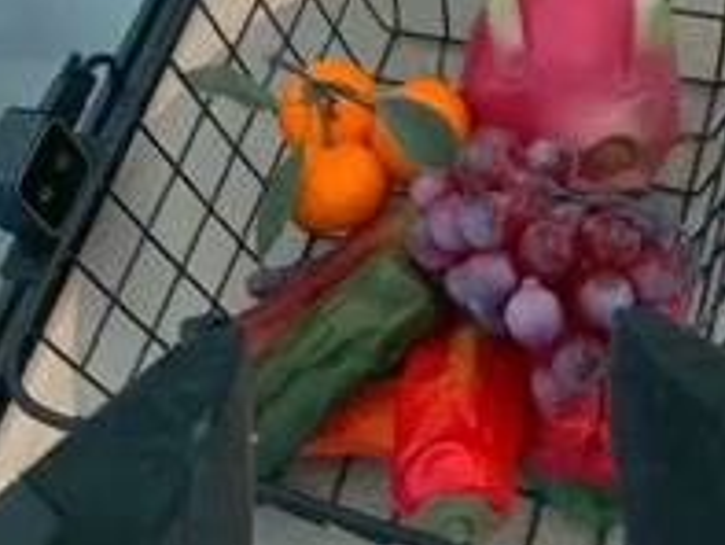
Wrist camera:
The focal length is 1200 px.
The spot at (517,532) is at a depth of 459 millimetres.
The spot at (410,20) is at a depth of 579 millimetres.
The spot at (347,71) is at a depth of 497 millimetres.
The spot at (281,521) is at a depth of 475 millimetres.
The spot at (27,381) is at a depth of 528 millimetres.
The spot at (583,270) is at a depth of 384 millimetres.
